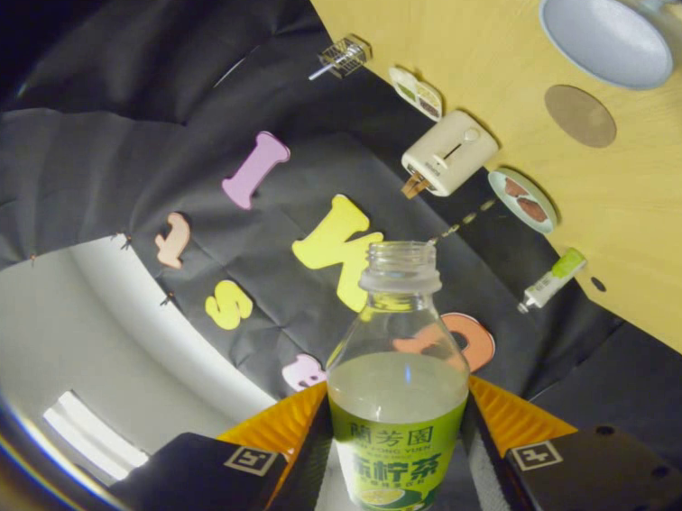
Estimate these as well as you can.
Which sits further from the lens, the spot at pixel (410, 396) or the spot at pixel (256, 69)?
the spot at pixel (256, 69)

The spot at pixel (408, 325) is how far from the camera in inches?
4.0 inches

distance camera the spot at pixel (486, 409)
Answer in inches.
3.4 inches

Who's farther from the camera here, the spot at pixel (474, 88) or the spot at pixel (247, 260)?
the spot at pixel (247, 260)

Tell me the distance from the viewpoint to the spot at pixel (541, 235). Answer in inches.
27.8 inches

Please compute the straight-line distance between the spot at pixel (474, 88) and the spot at pixel (541, 235). Answer in inches.
21.4 inches

